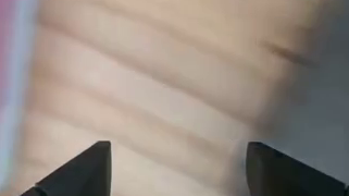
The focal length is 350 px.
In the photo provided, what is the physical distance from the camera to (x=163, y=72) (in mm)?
236

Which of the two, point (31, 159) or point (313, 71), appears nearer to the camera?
point (313, 71)

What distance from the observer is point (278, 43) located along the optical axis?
0.231m

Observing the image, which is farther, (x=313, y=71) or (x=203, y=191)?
(x=203, y=191)

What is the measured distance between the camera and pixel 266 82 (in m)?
0.235

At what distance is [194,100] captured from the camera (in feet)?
0.782

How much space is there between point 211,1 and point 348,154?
13.0cm

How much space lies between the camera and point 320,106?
22.6 centimetres

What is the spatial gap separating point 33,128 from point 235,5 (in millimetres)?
161

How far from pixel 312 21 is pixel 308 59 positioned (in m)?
0.024

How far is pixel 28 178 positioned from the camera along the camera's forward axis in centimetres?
25.0

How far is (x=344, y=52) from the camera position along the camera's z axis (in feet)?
0.732

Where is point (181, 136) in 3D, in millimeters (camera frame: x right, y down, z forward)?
(4, 26, 242)

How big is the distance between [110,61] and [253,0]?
0.101 metres

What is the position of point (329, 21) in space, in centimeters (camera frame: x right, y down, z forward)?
(9.6, -4.8, 22.6)

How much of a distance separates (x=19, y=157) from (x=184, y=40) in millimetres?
144

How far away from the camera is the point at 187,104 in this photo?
0.239 meters

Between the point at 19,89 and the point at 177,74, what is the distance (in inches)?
4.40

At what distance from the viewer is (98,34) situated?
23.4 centimetres

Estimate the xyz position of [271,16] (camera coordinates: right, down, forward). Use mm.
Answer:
(61, -52, 229)
